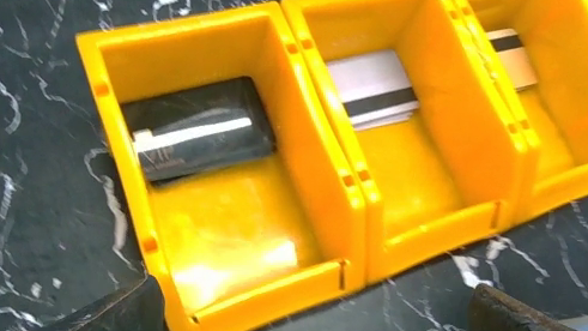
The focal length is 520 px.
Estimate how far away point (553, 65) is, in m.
0.42
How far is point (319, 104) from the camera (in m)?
0.30
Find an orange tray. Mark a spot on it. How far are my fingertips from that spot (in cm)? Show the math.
Where the fingertips would meet: pixel (310, 288), depth: about 14.9 cm
Orange tray: pixel (317, 174), depth: about 31.5 cm
Ahead = object depth - fingertip depth = 31.5 - 14.9 = 16.6 cm
Right of the fingertips: about 0.2 cm
Down from the fingertips: about -4.9 cm
Straight-line distance = sqrt(ahead^2 + right^2 + down^2) = sqrt(16.6^2 + 0.2^2 + (-4.9)^2) = 17.3 cm
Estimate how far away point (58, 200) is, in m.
0.33
